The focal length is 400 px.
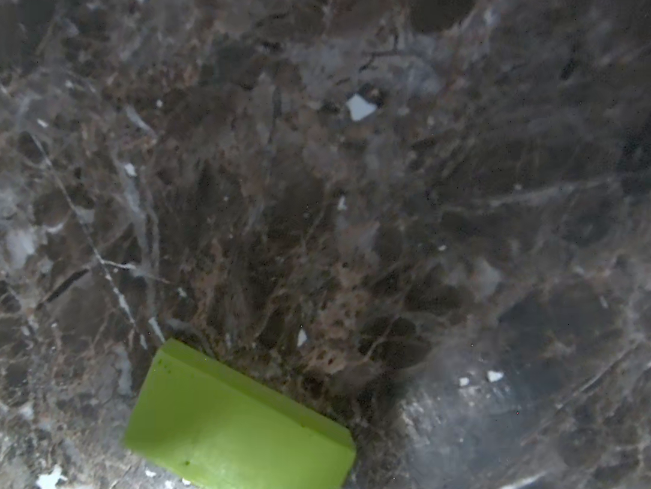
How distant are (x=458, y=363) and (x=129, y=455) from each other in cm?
10.5

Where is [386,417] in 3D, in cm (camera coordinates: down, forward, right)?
(4.8, 12.4, 1.7)

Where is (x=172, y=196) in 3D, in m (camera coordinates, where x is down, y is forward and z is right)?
(-0.014, 0.116, -0.046)

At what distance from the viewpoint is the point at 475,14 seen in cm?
12.3

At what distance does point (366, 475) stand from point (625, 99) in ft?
0.376

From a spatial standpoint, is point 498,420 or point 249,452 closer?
point 249,452

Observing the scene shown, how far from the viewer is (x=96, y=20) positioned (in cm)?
11.3

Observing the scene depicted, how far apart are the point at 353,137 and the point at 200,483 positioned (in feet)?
0.329

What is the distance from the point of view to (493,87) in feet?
0.408

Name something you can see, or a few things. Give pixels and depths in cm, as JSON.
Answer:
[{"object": "spare green block", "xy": [238, 440], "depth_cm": 10.5}]

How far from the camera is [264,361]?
12.0 cm

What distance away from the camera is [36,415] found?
112mm

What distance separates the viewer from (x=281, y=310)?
4.72 inches

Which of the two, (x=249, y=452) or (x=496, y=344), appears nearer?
(x=249, y=452)

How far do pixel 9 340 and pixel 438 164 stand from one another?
140 mm

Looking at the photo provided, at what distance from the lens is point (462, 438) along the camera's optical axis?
0.126 metres

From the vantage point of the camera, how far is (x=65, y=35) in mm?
112
